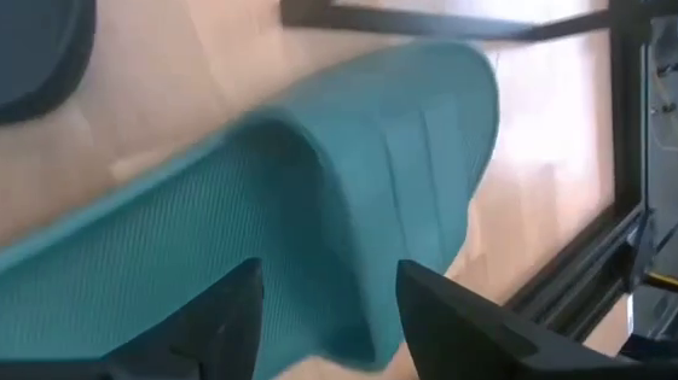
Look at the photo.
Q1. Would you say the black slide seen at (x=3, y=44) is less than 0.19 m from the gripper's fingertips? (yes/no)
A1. yes

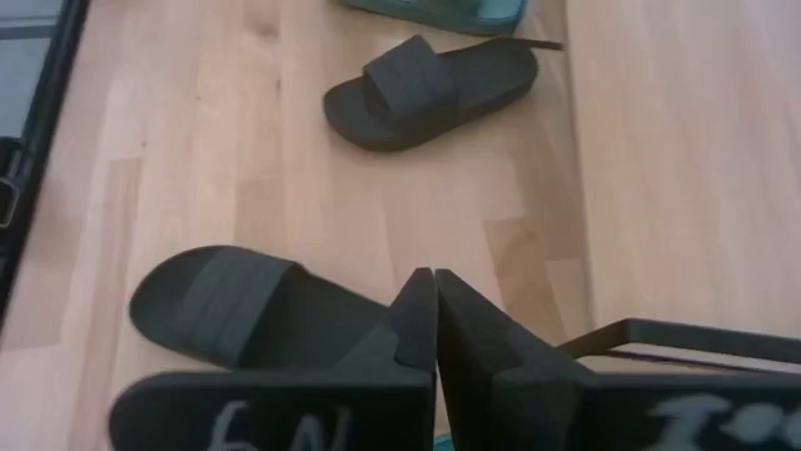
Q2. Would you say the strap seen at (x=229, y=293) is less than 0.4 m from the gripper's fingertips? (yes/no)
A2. yes

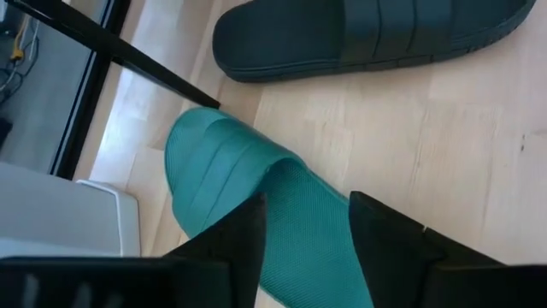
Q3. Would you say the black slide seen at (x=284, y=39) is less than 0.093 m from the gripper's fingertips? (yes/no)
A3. no

